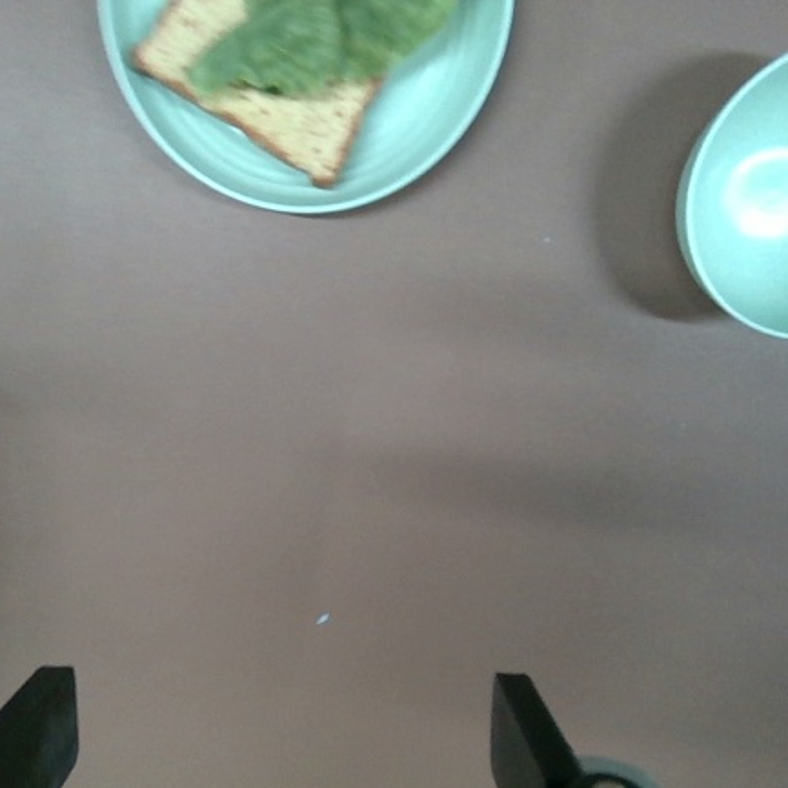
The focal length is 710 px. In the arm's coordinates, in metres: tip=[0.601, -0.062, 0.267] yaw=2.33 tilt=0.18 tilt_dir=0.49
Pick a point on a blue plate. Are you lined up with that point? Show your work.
Blue plate: pixel (430, 99)
Spot straight below the gripper: (333, 434)
Gap right in the image ≈ 0.053 m
Gap up in the image ≈ 0.181 m
Image right, in the arm's axes = (cos(yaw), sin(yaw)) = (cos(2.33), sin(2.33)) = (-0.688, 0.725)
Image up, in the arm's axes = (-sin(yaw), cos(yaw)) = (-0.725, -0.688)
Move = gap right · image right + gap up · image up = 0.053 · (-0.688, 0.725) + 0.181 · (-0.725, -0.688) = (-0.168, -0.086) m
Target = tip + move = (0.601, -0.062) + (-0.168, -0.086) = (0.433, -0.148) m
Distance to move = √((-0.168)² + (-0.086)²) = 0.189 m
Lined up (within 0.02 m)? 0.189 ≥ 0.02, so no
